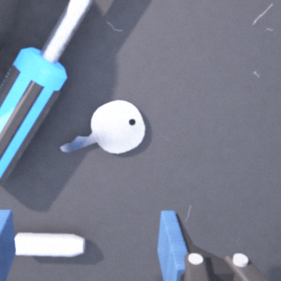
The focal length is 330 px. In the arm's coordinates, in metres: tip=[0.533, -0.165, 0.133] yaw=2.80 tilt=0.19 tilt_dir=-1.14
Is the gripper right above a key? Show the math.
Key: at (112, 129)
Where the gripper would land: (105, 182)
Offset right in the picture ≈ 0.004 m
Offset up in the picture ≈ 0.032 m
Picture right, in the arm's axes = (cos(yaw), sin(yaw)) = (cos(2.80), sin(2.80)) = (-0.942, 0.335)
Picture up, in the arm's axes = (-sin(yaw), cos(yaw)) = (-0.335, -0.942)
Move = offset right * picture right + offset up * picture up = 0.004 * (-0.942, 0.335) + 0.032 * (-0.335, -0.942) = (-0.014, -0.029) m
New position = tip + move = (0.533, -0.165) + (-0.014, -0.029) = (0.519, -0.194) m
Distance to move = sqrt((-0.014)^2 + (-0.029)^2) = 0.032 m
Lined up (within 0.02 m)? 0.032 >= 0.02, so no
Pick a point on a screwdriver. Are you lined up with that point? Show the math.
Screwdriver: at (19, 105)
Where the gripper would land: (105, 182)
Offset right in the picture ≈ -0.038 m
Offset up in the picture ≈ 0.047 m
Picture right, in the arm's axes = (cos(yaw), sin(yaw)) = (cos(2.80), sin(2.80)) = (-0.942, 0.335)
Picture up, in the arm's axes = (-sin(yaw), cos(yaw)) = (-0.335, -0.942)
Move = offset right * picture right + offset up * picture up = -0.038 * (-0.942, 0.335) + 0.047 * (-0.335, -0.942) = (0.020, -0.057) m
New position = tip + move = (0.533, -0.165) + (0.020, -0.057) = (0.553, -0.222) m
Distance to move = sqrt(0.020^2 + (-0.057)^2) = 0.060 m
Lined up (within 0.02 m)? 0.060 >= 0.02, so no
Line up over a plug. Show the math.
Plug: at (48, 244)
Where the gripper would land: (105, 182)
Offset right in the picture ≈ -0.032 m
Offset up in the picture ≈ -0.037 m
Picture right, in the arm's axes = (cos(yaw), sin(yaw)) = (cos(2.80), sin(2.80)) = (-0.942, 0.335)
Picture up, in the arm's axes = (-sin(yaw), cos(yaw)) = (-0.335, -0.942)
Move = offset right * picture right + offset up * picture up = -0.032 * (-0.942, 0.335) + (-0.037) * (-0.335, -0.942) = (0.043, 0.024) m
New position = tip + move = (0.533, -0.165) + (0.043, 0.024) = (0.576, -0.141) m
Distance to move = sqrt(0.043^2 + 0.024^2) = 0.049 m
Lined up already (within 0.02 m)? 0.049 >= 0.02, so no
